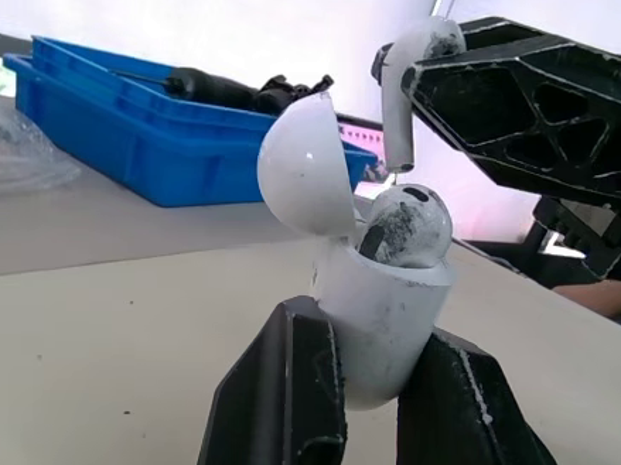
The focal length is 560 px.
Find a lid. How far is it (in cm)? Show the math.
Pixel: (304, 178)
Edge pixels: (288, 106), (315, 233)
Size in the image = √((315 − 288)² + (233 − 106)²) = 130 px
True size ≈ 1.8 cm
Distance = focal length × true size / size in the image = 560 × 1.8 / 130 = 7.8 cm
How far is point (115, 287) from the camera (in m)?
0.315
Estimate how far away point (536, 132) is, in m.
0.095
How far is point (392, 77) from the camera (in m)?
0.086
